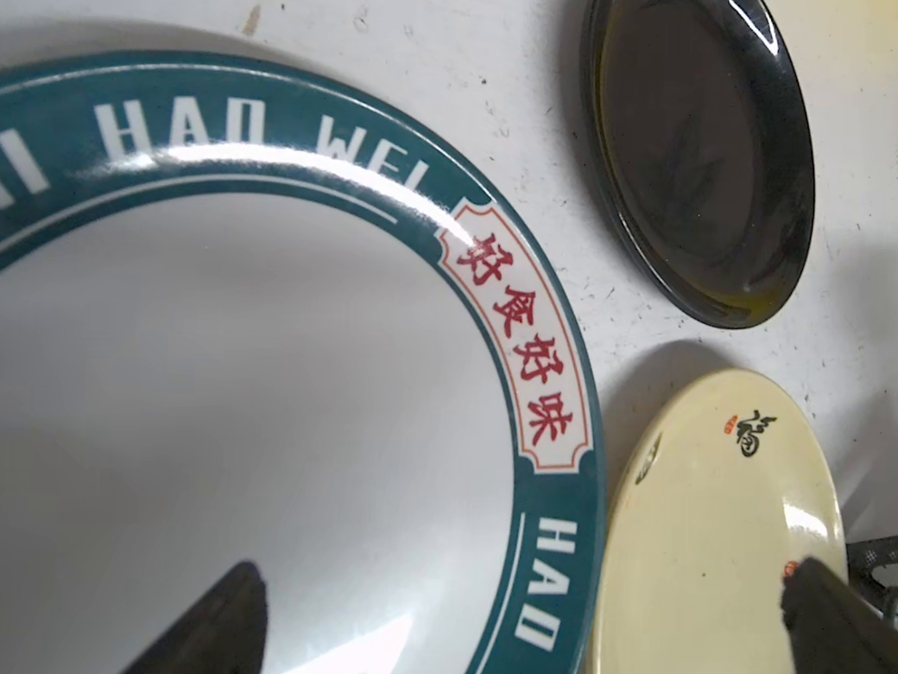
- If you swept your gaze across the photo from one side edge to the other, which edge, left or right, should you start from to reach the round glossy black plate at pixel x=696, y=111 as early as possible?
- Right.
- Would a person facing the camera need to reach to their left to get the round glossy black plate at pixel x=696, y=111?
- Yes.
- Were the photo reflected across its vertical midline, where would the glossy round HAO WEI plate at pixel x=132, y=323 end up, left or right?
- Right.
